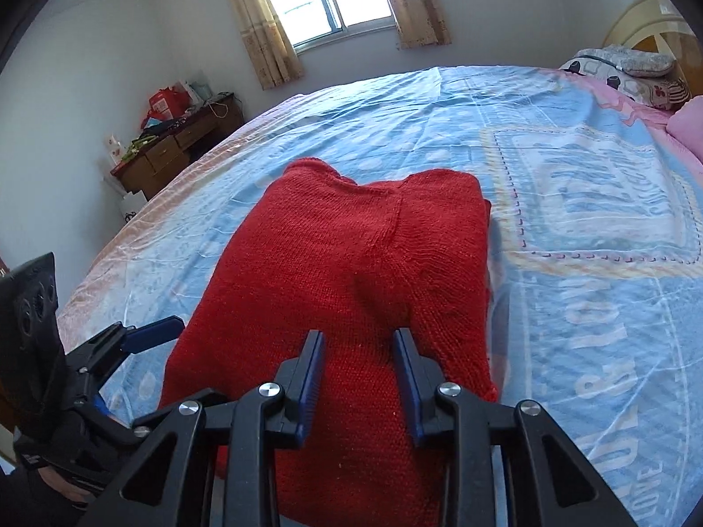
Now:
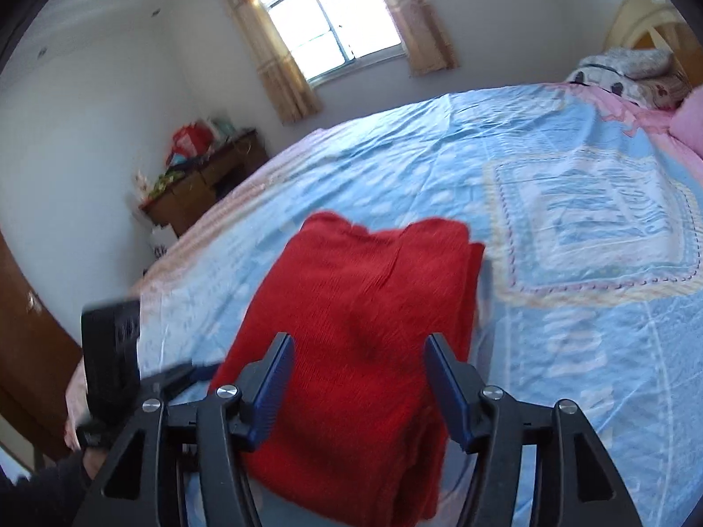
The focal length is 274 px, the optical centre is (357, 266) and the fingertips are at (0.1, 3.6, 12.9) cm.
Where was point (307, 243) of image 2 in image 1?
[290, 190]
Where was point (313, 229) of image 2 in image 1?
[297, 175]
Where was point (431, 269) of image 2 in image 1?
[447, 222]
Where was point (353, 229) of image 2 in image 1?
[343, 180]
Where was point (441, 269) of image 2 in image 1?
[459, 223]
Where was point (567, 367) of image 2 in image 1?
[588, 338]
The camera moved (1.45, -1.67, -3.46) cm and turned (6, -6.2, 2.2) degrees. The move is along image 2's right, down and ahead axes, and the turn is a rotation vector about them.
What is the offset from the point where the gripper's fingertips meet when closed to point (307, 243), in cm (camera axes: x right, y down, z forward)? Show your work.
Same point in image 1: (290, 190)
Lens distortion: too large to triangulate
Estimated depth ≈ 28.6 cm
Right of the camera ≈ -5.4 cm
Down from the camera ≈ -2.4 cm
Offset = (right, down, depth) − fingertips = (-5.4, -2.4, 28.6) − (0.1, 3.6, 12.9) = (-5.5, -6.0, 15.7) cm
Between the fingers? no
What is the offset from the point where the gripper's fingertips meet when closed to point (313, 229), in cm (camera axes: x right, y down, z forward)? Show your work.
Same point in image 1: (297, 175)
Lens distortion: too large to triangulate
Estimated depth ≈ 31.0 cm
Right of the camera ≈ -5.1 cm
Down from the camera ≈ -4.3 cm
Offset = (right, down, depth) − fingertips = (-5.1, -4.3, 31.0) − (0.1, 3.6, 12.9) = (-5.2, -7.9, 18.1) cm
Between the fingers? no
